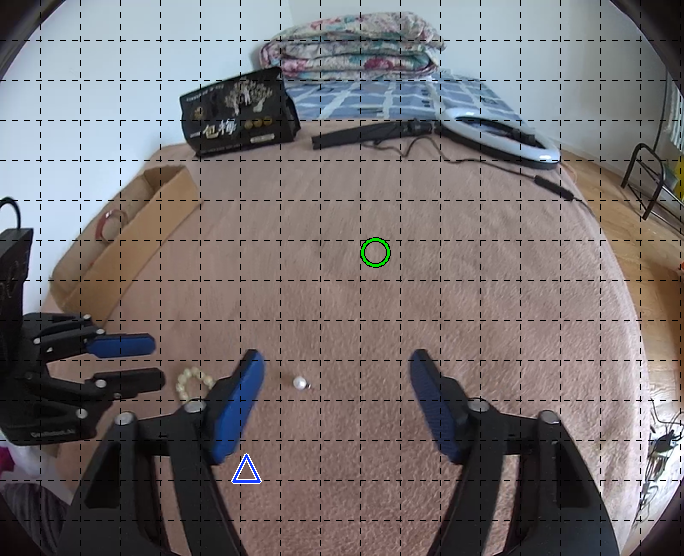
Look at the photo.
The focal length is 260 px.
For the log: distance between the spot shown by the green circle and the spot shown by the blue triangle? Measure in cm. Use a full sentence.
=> The direct distance between the spot shown by the green circle and the spot shown by the blue triangle works out to 20.3 cm.
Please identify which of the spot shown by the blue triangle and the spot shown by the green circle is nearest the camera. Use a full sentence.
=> When the spot shown by the blue triangle and the spot shown by the green circle are compared by distance to the camera, the closer is the spot shown by the blue triangle.
